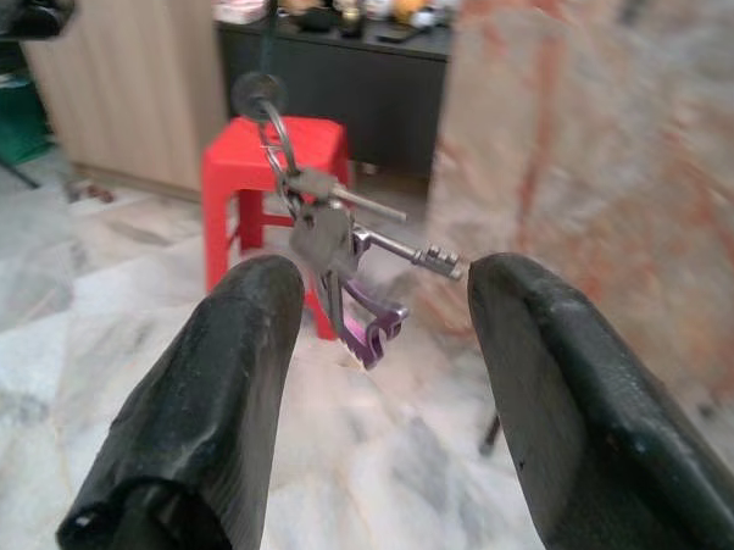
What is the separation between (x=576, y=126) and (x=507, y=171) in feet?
0.359

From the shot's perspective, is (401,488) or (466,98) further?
(401,488)

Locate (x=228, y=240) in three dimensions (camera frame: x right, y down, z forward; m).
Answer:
(-0.307, -0.078, 1.089)

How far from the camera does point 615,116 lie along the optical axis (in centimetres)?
63.7

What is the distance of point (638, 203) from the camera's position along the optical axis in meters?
0.685

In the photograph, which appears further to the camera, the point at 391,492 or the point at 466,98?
the point at 391,492

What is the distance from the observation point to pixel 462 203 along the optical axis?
0.770 meters

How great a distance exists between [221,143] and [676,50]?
32.56 inches

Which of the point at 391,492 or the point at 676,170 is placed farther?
the point at 391,492

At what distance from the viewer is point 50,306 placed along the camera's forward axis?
4.051 ft

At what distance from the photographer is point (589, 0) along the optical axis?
58.2cm

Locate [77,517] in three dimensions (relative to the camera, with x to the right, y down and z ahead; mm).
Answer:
(-33, 28, 57)

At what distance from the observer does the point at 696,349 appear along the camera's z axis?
779mm

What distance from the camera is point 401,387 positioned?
1109 millimetres

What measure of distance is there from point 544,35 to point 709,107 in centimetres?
22.1

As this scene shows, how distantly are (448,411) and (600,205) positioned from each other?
557 mm

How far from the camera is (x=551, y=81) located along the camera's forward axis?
2.101 ft

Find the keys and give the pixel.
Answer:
[332,239]
